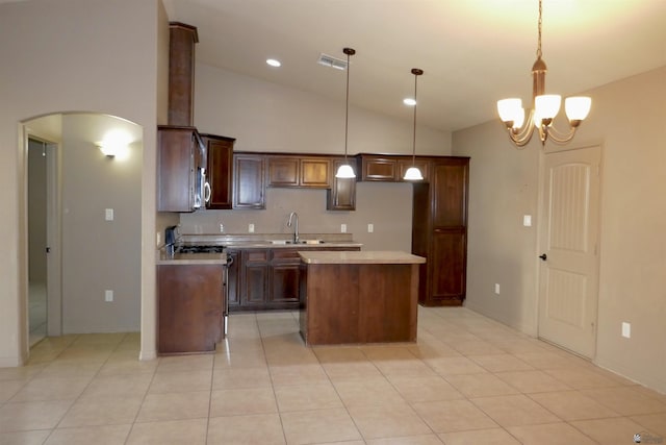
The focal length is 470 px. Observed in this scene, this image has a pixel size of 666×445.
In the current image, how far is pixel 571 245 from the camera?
485 cm

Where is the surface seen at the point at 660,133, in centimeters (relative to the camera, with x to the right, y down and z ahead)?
(267, -72, 383)

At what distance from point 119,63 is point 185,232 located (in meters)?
2.85

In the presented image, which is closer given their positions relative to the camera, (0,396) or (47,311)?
(0,396)

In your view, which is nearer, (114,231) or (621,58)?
(621,58)

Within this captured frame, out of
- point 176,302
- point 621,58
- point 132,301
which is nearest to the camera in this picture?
point 621,58

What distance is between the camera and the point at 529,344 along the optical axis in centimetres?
513

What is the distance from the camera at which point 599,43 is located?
3.63 m

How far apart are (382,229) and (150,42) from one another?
426cm

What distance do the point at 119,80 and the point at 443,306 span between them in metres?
5.14

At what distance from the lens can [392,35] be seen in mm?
4328

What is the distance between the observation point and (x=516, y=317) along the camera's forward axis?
5.77 m

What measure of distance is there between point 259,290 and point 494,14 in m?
4.41

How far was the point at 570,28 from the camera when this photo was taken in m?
3.49

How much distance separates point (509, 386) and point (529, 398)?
0.85 feet

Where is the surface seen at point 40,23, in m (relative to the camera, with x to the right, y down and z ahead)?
(-2.60, -1.77, 4.16)

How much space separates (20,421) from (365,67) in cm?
453

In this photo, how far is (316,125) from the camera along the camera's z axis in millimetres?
7023

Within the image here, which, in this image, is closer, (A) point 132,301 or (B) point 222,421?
(B) point 222,421

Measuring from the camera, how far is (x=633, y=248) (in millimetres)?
4070

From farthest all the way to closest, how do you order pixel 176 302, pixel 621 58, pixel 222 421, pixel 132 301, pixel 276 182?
1. pixel 276 182
2. pixel 132 301
3. pixel 176 302
4. pixel 621 58
5. pixel 222 421

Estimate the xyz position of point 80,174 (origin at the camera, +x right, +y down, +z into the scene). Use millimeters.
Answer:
(-2756, -523, 5117)

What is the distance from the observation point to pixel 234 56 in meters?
6.03
